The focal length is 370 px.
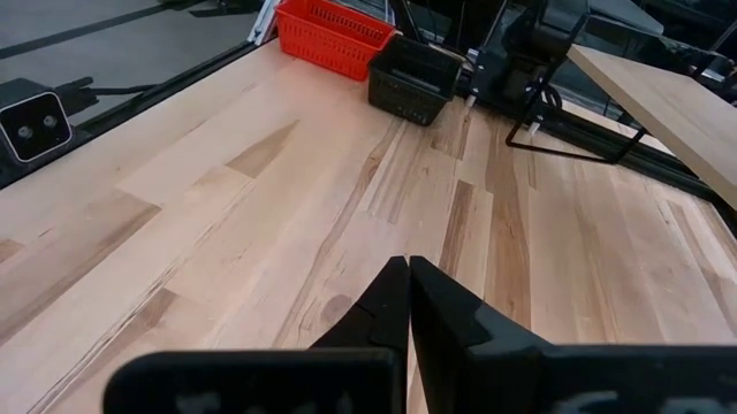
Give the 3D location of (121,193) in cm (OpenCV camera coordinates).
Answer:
(-19.7, -1.2, 28.7)

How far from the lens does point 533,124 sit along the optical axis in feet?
1.891

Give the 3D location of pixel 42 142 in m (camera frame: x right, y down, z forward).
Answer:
(-0.246, -0.049, 0.273)

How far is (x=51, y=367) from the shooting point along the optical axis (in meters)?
0.198

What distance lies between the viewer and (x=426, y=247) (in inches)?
13.41

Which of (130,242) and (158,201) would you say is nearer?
(130,242)

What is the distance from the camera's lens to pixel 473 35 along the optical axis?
902 millimetres

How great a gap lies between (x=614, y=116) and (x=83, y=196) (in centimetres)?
75.8

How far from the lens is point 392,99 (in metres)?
0.478

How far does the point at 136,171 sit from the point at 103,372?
166mm

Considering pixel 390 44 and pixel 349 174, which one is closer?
pixel 349 174

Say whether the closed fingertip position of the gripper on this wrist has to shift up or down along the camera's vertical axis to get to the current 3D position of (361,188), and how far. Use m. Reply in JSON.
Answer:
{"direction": "up", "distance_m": 0.039}

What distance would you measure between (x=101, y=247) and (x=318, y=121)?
0.831 ft

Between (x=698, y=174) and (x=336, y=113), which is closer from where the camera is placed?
(x=698, y=174)

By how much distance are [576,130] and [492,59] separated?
0.600ft

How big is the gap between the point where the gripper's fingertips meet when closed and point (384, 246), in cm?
21.8

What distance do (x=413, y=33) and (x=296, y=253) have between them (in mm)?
471

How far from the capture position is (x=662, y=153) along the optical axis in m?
0.611

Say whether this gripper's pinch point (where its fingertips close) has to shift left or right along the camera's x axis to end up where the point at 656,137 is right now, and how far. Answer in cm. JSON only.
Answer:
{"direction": "right", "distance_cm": 22.8}

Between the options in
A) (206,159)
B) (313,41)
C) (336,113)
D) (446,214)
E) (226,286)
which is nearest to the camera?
(226,286)

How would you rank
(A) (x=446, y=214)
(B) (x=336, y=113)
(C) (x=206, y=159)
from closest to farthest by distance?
(C) (x=206, y=159) < (A) (x=446, y=214) < (B) (x=336, y=113)

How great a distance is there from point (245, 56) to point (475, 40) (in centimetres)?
62.0

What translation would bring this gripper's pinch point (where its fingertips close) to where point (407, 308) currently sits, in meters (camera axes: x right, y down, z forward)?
(-0.004, 0.001, -0.036)

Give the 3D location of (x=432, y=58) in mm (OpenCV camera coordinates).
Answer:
(85, -228, 564)

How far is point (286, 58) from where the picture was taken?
523mm

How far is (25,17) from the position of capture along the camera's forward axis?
5.852 ft

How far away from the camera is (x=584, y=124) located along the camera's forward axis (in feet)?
1.980
